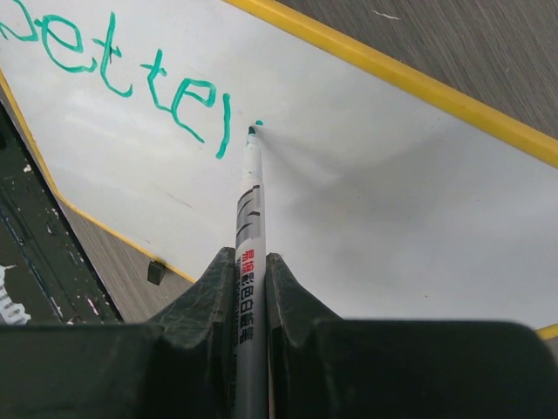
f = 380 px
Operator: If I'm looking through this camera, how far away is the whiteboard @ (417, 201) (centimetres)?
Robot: Its depth is about 15.4 centimetres.
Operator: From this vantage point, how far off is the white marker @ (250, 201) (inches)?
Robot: Roughly 5.4 inches from the viewpoint.
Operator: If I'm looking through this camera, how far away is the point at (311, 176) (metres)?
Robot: I'd say 0.172 metres.
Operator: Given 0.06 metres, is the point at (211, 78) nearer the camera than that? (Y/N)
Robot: N
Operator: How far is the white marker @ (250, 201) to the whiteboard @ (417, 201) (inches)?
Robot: ~2.7 inches
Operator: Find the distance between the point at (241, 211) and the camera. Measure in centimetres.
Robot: That's 13.6 centimetres.
